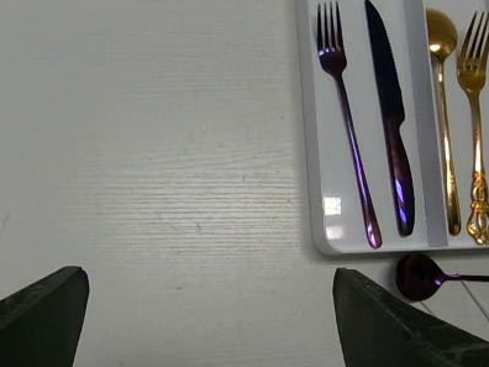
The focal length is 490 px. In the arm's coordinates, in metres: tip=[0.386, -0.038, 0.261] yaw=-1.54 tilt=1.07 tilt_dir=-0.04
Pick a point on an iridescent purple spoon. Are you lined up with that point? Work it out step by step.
Iridescent purple spoon: at (420, 276)
Where the gripper would land if lowered vertically: (182, 300)
Error right in the picture ≈ 0.195 m
Error up in the picture ≈ 0.021 m
Picture right, in the arm's axes = (cos(yaw), sin(yaw)) = (cos(-1.54), sin(-1.54)) = (0.031, -1.000)
Picture up, in the arm's axes = (-sin(yaw), cos(yaw)) = (1.000, 0.031)
Move = error right × picture right + error up × picture up = 0.195 × (0.031, -1.000) + 0.021 × (1.000, 0.031) = (0.027, -0.194) m
Target = tip + move = (0.386, -0.038) + (0.027, -0.194) = (0.413, -0.232) m
Distance to move = √(0.027² + (-0.194)²) = 0.196 m
Lined up (within 0.02 m)? 0.196 ≥ 0.02, so no
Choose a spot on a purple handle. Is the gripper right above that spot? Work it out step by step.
Purple handle: at (398, 157)
Where the gripper would land if lowered vertically: (182, 300)
Error right in the picture ≈ 0.183 m
Error up in the picture ≈ 0.123 m
Picture right, in the arm's axes = (cos(yaw), sin(yaw)) = (cos(-1.54), sin(-1.54)) = (0.031, -1.000)
Picture up, in the arm's axes = (-sin(yaw), cos(yaw)) = (1.000, 0.031)
Move = error right × picture right + error up × picture up = 0.183 × (0.031, -1.000) + 0.123 × (1.000, 0.031) = (0.129, -0.179) m
Target = tip + move = (0.386, -0.038) + (0.129, -0.179) = (0.515, -0.217) m
Distance to move = √(0.129² + (-0.179)²) = 0.221 m
Lined up (within 0.02 m)? 0.221 ≥ 0.02, so no
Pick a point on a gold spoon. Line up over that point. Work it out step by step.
Gold spoon: at (441, 31)
Where the gripper would land if lowered vertically: (182, 300)
Error right in the picture ≈ 0.225 m
Error up in the picture ≈ 0.238 m
Picture right, in the arm's axes = (cos(yaw), sin(yaw)) = (cos(-1.54), sin(-1.54)) = (0.031, -1.000)
Picture up, in the arm's axes = (-sin(yaw), cos(yaw)) = (1.000, 0.031)
Move = error right × picture right + error up × picture up = 0.225 × (0.031, -1.000) + 0.238 × (1.000, 0.031) = (0.245, -0.218) m
Target = tip + move = (0.386, -0.038) + (0.245, -0.218) = (0.631, -0.256) m
Distance to move = √(0.245² + (-0.218)²) = 0.328 m
Lined up already (within 0.02 m)? 0.328 ≥ 0.02, so no
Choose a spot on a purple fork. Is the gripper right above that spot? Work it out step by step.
Purple fork: at (329, 19)
Where the gripper would land if lowered vertically: (182, 300)
Error right in the picture ≈ 0.123 m
Error up in the picture ≈ 0.245 m
Picture right, in the arm's axes = (cos(yaw), sin(yaw)) = (cos(-1.54), sin(-1.54)) = (0.031, -1.000)
Picture up, in the arm's axes = (-sin(yaw), cos(yaw)) = (1.000, 0.031)
Move = error right × picture right + error up × picture up = 0.123 × (0.031, -1.000) + 0.245 × (1.000, 0.031) = (0.249, -0.115) m
Target = tip + move = (0.386, -0.038) + (0.249, -0.115) = (0.635, -0.153) m
Distance to move = √(0.249² + (-0.115)²) = 0.274 m
Lined up (within 0.02 m)? 0.274 ≥ 0.02, so no
